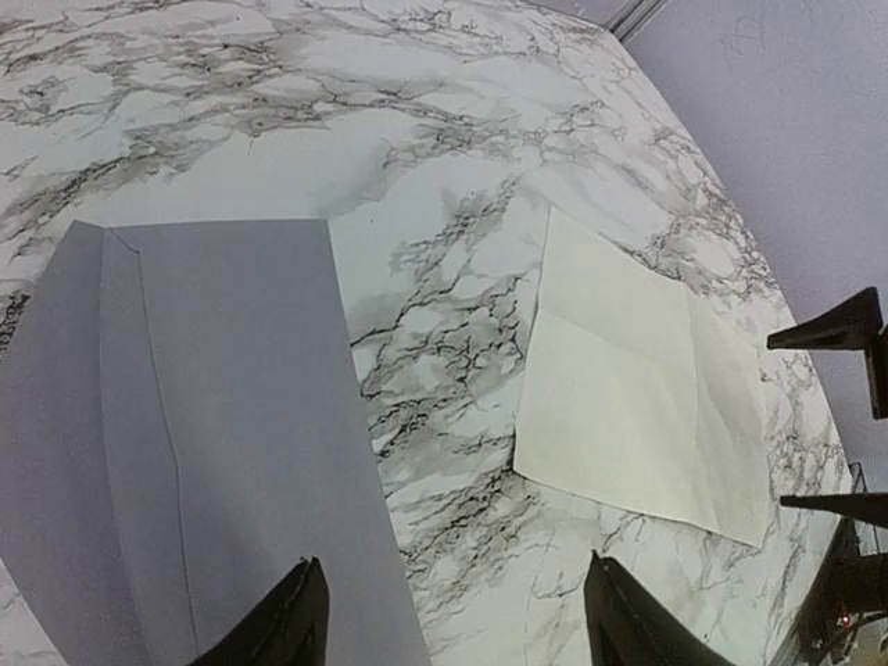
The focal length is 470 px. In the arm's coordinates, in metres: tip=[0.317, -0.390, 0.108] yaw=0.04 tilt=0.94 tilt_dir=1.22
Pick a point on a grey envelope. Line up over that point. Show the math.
Grey envelope: pixel (186, 454)
Going straight down, the gripper lands at: (346, 561)
Offset right in the picture ≈ -0.067 m
Offset up in the picture ≈ 0.037 m
Picture right, in the arm's axes = (cos(yaw), sin(yaw)) = (cos(0.04), sin(0.04)) = (0.999, 0.040)
Picture up, in the arm's axes = (-sin(yaw), cos(yaw)) = (-0.040, 0.999)
Move = offset right * picture right + offset up * picture up = -0.067 * (0.999, 0.040) + 0.037 * (-0.040, 0.999) = (-0.068, 0.034) m
New position = tip + move = (0.317, -0.390) + (-0.068, 0.034) = (0.249, -0.356) m
Distance to move = sqrt((-0.068)^2 + 0.034^2) = 0.076 m
Lined up before the move (within 0.02 m)? 0.076 >= 0.02, so no
